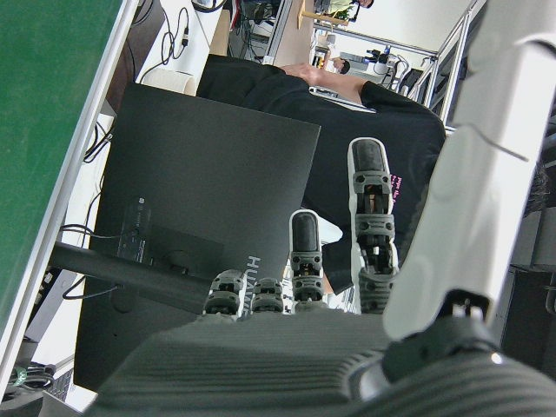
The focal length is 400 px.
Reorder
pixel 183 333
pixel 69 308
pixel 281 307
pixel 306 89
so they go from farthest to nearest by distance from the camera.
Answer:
pixel 306 89 > pixel 69 308 > pixel 281 307 > pixel 183 333

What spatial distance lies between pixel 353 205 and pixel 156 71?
833mm

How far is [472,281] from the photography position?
0.07 meters

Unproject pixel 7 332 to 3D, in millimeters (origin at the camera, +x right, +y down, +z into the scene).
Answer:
(-156, 70, 230)

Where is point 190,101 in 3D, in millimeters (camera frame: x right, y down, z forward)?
(-136, -168, 617)

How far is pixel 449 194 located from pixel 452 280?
1.6 cm

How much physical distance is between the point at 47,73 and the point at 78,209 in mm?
621

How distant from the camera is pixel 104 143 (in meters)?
0.77

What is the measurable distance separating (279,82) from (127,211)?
75.4 centimetres

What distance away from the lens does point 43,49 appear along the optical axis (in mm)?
201

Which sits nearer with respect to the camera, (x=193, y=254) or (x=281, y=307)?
(x=281, y=307)

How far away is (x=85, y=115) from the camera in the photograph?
25.1cm

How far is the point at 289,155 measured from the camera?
0.60 m

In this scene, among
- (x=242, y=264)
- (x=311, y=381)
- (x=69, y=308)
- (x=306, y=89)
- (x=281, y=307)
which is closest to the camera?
(x=311, y=381)

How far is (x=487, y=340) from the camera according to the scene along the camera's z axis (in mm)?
63

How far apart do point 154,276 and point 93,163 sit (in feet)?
1.10

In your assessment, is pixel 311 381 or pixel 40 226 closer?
pixel 311 381

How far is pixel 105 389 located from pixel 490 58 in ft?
0.32

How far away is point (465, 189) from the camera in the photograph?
7.2cm

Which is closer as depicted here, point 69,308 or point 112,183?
point 112,183

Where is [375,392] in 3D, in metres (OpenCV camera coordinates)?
(0.016, 0.030, 0.067)

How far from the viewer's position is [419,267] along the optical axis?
76 millimetres

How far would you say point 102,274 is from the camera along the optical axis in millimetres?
558
